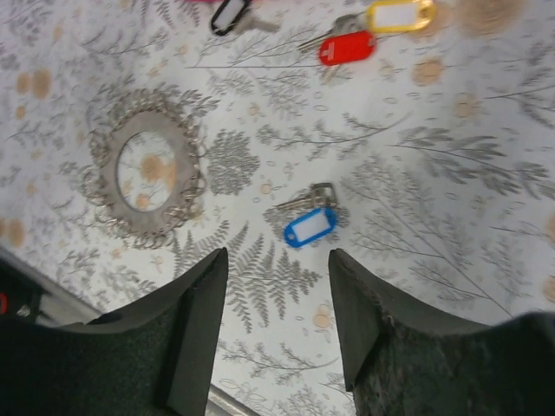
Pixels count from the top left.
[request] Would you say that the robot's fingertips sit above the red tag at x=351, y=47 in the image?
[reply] No.
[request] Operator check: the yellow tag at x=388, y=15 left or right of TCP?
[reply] right
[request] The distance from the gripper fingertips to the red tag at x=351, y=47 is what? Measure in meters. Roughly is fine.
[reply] approx 0.19 m
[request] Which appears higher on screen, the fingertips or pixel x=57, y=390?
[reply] The fingertips are higher in the picture.
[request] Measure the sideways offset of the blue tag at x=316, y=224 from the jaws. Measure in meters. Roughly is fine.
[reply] Should be 0.03 m right.
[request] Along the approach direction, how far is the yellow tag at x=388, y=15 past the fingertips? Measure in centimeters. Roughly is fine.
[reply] Close to 19 cm.
